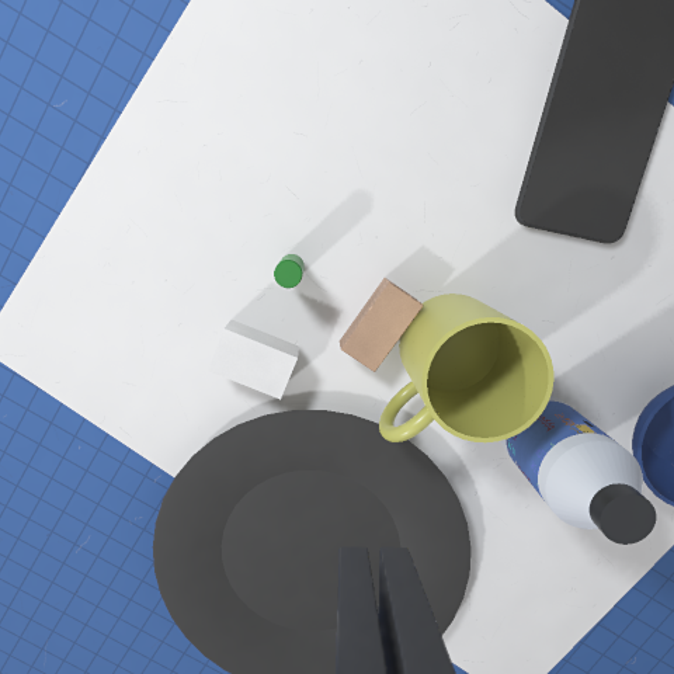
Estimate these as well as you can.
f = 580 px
Out of pixel (83, 594) and the phone at (603, 115), which is closer to the end effector? -> The phone at (603, 115).
what sideways move puts the gripper in line with the block at (254, 358), in cm? -> Left 5 centimeters.
In the wrist cam view, is the cylinder at (289, 271) up or down from where the gripper points, and by how much, in cm? -> Up 4 centimeters.
Moving forward 60 centimeters along where it's aimed, does the hand stay short of the cylinder at (289, 271)? Write 1 for yes and 0 for no. -> 0
How far does the plate at (288, 531) lie from the point of view of this shot, in cm? -> ~46 centimeters.
How far forward until the jaws are level with the block at (254, 358), in cm? -> ~28 centimeters.
